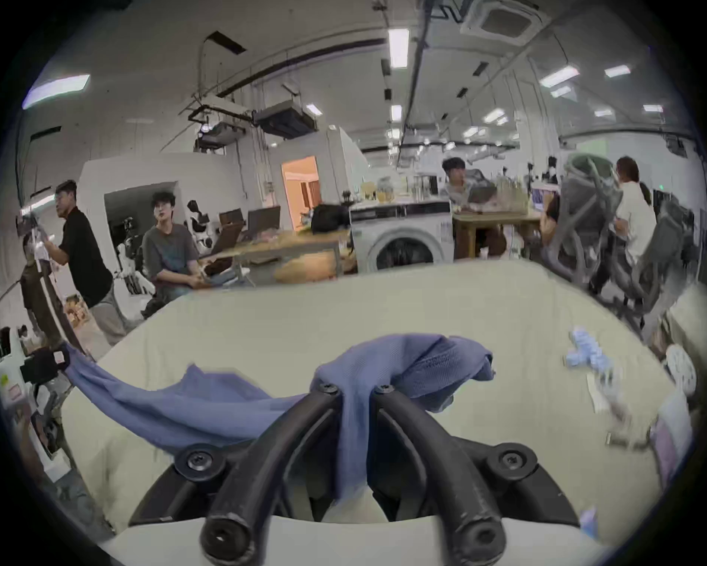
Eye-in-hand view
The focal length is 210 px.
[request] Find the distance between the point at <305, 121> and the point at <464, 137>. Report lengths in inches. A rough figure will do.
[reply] about 240 in
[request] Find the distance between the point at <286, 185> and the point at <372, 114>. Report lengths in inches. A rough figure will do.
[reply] about 170 in
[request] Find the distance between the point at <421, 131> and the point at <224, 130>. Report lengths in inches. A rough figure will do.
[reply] about 264 in
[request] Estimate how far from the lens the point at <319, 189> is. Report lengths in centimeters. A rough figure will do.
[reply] about 583 cm
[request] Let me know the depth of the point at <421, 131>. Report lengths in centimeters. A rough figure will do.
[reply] about 647 cm
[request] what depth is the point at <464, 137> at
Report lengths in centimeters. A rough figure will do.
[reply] about 632 cm
